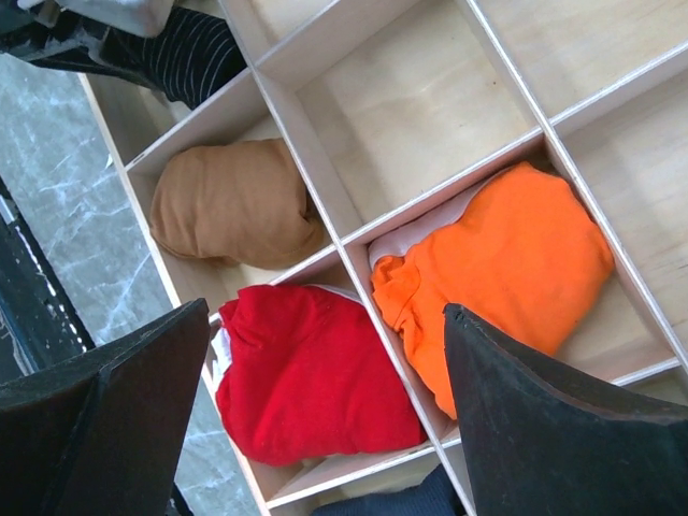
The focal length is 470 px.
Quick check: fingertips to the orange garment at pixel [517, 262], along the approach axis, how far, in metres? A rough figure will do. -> 0.05 metres
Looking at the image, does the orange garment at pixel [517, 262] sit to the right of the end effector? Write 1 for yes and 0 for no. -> 1
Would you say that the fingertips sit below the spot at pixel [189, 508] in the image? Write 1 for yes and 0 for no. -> 0
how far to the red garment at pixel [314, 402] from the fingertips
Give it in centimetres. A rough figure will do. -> 10 centimetres
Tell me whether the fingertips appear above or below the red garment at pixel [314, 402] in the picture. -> above
